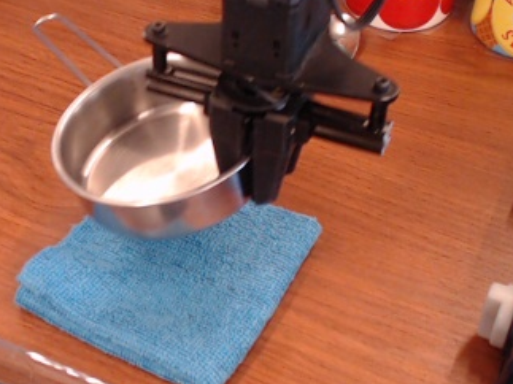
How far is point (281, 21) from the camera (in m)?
0.34
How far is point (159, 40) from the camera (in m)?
0.38
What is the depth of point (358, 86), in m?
0.35
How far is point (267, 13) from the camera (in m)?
0.34
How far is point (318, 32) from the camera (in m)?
0.37
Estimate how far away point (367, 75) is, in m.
0.36
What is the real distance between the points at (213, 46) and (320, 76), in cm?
4.4
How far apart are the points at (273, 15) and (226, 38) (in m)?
0.02
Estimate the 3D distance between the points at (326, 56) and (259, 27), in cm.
3.5
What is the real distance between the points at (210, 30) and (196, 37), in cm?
0.7
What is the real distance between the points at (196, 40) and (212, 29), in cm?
1.0
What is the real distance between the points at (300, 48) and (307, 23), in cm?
1.0
